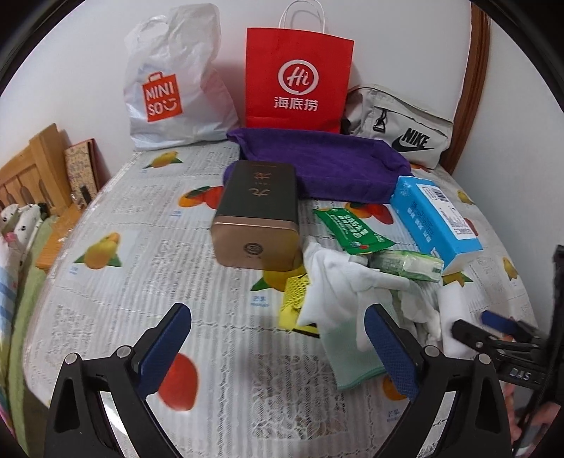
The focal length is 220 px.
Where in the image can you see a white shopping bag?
[173,81]

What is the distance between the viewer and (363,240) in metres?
0.217

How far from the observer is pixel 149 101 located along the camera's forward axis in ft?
1.007

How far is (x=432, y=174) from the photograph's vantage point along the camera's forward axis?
46.8 cm

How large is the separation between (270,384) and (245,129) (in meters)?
0.439

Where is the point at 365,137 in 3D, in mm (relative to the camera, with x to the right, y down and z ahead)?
(215, -265, 460)

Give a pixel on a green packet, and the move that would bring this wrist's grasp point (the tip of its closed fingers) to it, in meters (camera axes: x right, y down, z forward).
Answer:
(353, 233), offset (0.083, -0.048, 0.100)

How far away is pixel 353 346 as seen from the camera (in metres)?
0.155

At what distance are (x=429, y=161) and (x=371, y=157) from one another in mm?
217

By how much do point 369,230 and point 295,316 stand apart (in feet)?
0.431

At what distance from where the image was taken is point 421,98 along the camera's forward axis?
0.463 metres

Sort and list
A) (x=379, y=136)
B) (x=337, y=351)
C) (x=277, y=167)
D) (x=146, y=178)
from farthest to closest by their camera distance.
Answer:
(x=379, y=136)
(x=146, y=178)
(x=277, y=167)
(x=337, y=351)

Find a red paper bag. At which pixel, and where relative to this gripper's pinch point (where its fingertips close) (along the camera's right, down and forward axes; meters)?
(298, 78), offset (0.043, -0.392, 0.231)

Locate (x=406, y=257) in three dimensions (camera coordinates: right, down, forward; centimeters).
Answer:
(11.5, 1.2, 17.1)

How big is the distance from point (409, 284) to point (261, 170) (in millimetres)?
200

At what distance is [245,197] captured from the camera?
207mm

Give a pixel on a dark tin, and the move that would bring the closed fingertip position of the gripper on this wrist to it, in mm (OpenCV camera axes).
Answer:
(259, 215), offset (-16, -61, 61)

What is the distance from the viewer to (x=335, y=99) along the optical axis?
397 mm

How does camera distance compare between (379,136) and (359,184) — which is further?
(379,136)

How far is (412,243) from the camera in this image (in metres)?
0.278

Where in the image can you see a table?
(106,282)

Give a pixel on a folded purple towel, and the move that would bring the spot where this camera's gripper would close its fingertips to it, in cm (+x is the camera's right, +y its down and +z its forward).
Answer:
[324,166], offset (8.8, -18.3, 25.2)

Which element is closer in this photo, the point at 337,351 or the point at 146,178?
the point at 337,351
